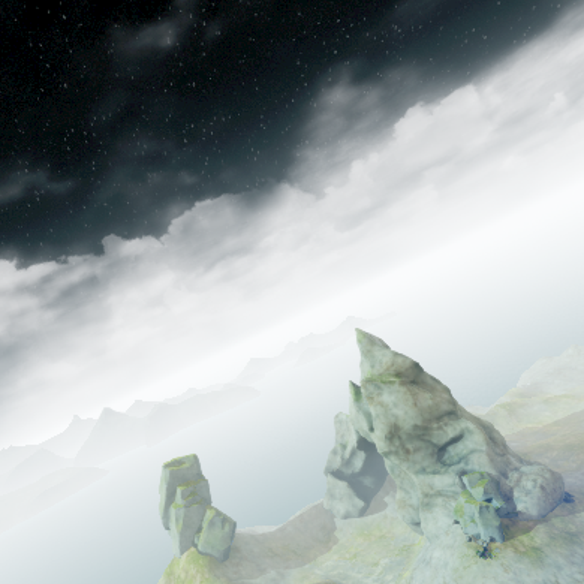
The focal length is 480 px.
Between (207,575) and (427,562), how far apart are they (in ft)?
107

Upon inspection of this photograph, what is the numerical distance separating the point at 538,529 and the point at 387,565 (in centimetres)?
2076

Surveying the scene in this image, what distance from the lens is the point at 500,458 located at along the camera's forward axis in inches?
2559

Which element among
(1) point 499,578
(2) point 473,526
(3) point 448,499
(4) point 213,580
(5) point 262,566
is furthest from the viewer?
(5) point 262,566

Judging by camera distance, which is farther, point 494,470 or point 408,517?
point 408,517

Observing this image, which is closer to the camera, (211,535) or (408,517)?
(408,517)

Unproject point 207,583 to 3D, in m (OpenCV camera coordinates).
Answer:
(-12.89, 44.07, 66.90)

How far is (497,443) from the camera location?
67.9 metres

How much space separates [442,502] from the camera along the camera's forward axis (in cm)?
6209

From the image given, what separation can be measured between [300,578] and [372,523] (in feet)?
50.2

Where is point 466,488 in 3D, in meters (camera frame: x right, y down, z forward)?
(21.74, 25.37, 62.10)

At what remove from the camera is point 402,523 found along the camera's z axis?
74553 mm

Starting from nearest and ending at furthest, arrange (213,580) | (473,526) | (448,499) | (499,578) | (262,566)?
(499,578)
(473,526)
(448,499)
(213,580)
(262,566)

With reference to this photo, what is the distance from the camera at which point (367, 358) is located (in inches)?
2842

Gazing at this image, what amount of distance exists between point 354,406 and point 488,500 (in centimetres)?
2259

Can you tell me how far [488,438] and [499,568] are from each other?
63.3 feet

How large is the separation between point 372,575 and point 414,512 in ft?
34.5

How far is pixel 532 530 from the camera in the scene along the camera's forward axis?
56.6 m

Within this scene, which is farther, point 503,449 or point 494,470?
point 503,449

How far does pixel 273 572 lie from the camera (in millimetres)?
71391

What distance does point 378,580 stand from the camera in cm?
6332

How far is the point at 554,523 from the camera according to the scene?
5784 centimetres

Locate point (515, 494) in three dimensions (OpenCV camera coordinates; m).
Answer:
(26.86, 25.13, 60.36)
